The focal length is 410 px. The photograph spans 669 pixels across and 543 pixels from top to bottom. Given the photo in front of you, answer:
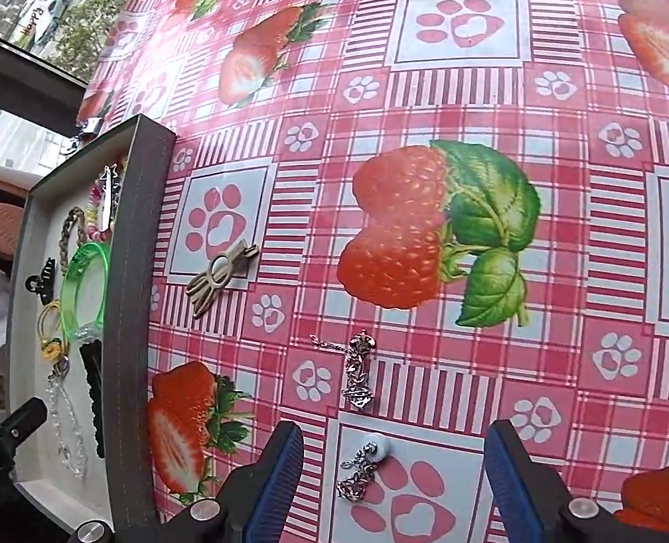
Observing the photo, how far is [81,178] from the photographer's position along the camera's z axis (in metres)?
0.31

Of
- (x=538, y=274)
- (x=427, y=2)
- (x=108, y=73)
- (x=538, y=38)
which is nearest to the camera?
(x=538, y=274)

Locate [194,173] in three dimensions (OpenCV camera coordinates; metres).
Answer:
(-0.092, -0.065, 0.252)

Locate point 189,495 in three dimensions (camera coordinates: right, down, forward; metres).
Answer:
(-0.092, 0.129, 0.207)

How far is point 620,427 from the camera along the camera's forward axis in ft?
0.39

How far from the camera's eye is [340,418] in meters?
0.17

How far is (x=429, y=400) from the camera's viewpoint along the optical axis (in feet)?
0.51

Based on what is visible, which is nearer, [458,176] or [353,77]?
[458,176]

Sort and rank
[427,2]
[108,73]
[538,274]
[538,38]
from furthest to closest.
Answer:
[108,73], [427,2], [538,38], [538,274]

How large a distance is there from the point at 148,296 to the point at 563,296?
0.23 metres

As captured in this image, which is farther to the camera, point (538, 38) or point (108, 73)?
point (108, 73)

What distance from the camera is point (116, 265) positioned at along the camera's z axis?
22.3 cm

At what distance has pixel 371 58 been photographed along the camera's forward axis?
208mm

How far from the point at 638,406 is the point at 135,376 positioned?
0.27 m

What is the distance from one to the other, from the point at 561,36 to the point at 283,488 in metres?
0.23

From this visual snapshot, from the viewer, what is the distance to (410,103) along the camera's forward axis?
0.625 feet

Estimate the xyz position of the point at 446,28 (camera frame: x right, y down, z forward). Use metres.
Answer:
(0.056, -0.137, 0.192)

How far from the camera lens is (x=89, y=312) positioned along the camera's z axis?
27.5 cm

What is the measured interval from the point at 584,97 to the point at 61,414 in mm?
424

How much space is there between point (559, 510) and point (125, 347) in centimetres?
23.6

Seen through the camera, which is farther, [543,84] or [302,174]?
[302,174]

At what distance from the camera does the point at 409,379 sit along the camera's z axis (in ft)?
0.53

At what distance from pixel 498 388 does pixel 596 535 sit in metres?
0.09
